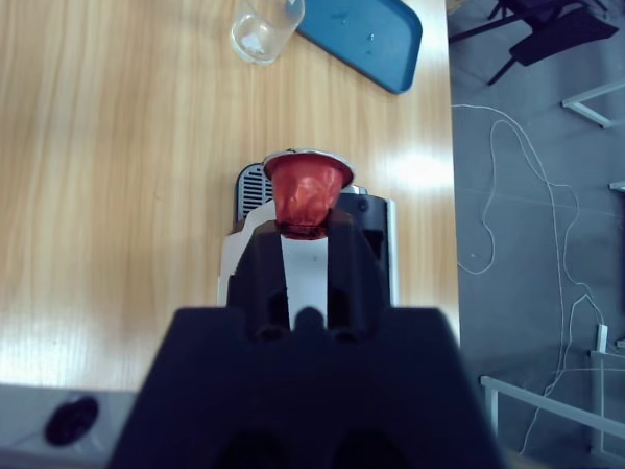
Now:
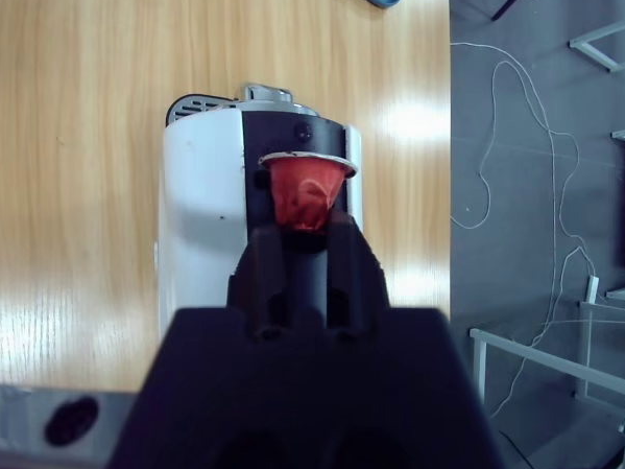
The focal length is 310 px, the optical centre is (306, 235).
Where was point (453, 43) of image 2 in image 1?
[453, 105]
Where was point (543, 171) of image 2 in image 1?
[544, 220]
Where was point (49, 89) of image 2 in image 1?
[151, 158]
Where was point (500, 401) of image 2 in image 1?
[514, 455]
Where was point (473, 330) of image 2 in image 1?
[483, 378]
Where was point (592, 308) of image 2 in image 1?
[603, 357]
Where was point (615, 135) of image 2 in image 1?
[612, 186]
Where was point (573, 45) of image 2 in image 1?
[565, 105]
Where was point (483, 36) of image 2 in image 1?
[481, 98]
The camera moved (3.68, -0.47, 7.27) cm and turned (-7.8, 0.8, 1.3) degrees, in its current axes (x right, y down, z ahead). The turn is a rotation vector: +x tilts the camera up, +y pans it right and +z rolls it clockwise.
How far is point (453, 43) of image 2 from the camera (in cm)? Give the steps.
Same point in image 1: (453, 105)
Lens distortion: small
With the camera's turn undone = (453, 105) rotated by (7.8, -0.8, -1.3) degrees = (454, 50)
Disparity in y = 50 - 43 = 7 px, too small to triangulate
Depth by eye ≈ 150.2 cm
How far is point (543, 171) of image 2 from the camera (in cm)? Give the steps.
Same point in image 1: (544, 220)
Lens distortion: small
With the camera's turn undone = (544, 220) rotated by (7.8, -0.8, -1.3) degrees = (540, 172)
Disparity in x = 540 - 543 = -3 px, too small to triangulate
Depth by eye ≈ 189.1 cm
